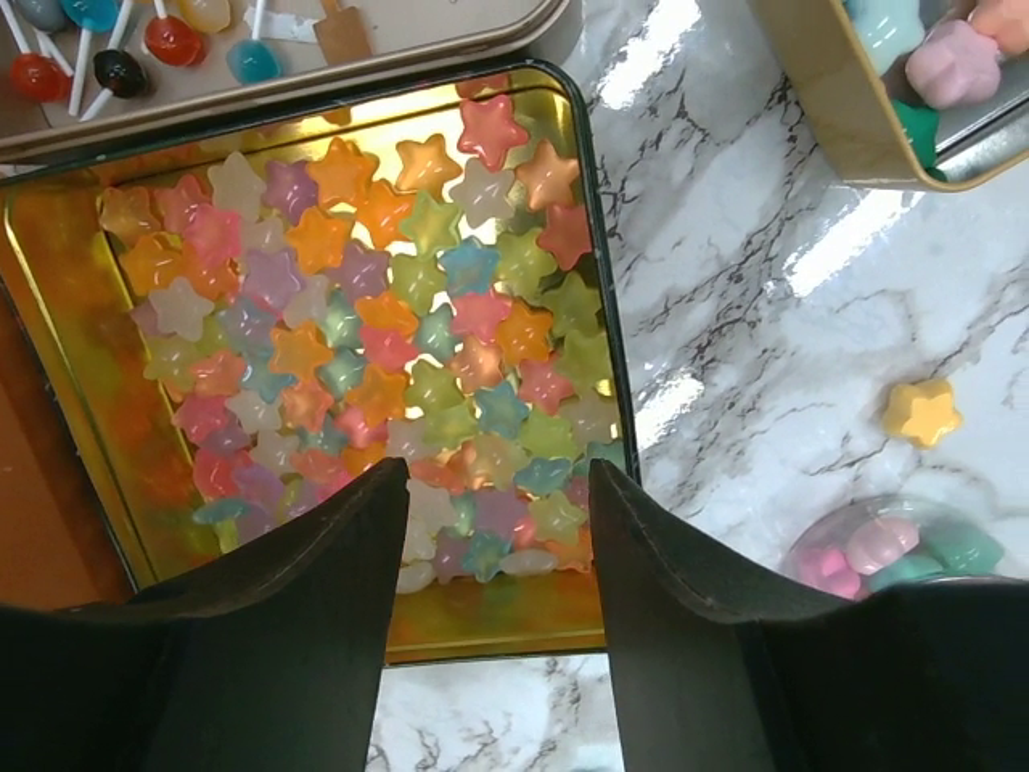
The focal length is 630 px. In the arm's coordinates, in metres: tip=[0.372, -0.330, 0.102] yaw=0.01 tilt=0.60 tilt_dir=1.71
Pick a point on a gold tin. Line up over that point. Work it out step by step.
Gold tin: pixel (57, 306)
Where the gripper would land: (519, 388)
Error right in the picture ≈ -0.144 m
Error up in the picture ≈ 0.032 m
Picture right, in the arm's axes = (cos(yaw), sin(yaw)) = (cos(0.01), sin(0.01)) = (1.000, 0.010)
Picture up, in the arm's axes = (-sin(yaw), cos(yaw)) = (-0.010, 1.000)
Move = error right · picture right + error up · picture up = -0.144 · (1.000, 0.010) + 0.032 · (-0.010, 1.000) = (-0.144, 0.031) m
Goal = tip + move = (0.372, -0.330) + (-0.144, 0.031) = (0.228, -0.299) m
Distance to move = √((-0.144)² + 0.031²) = 0.147 m
Lined up to begin with (within 0.02 m)? 0.147 ≥ 0.02, so no
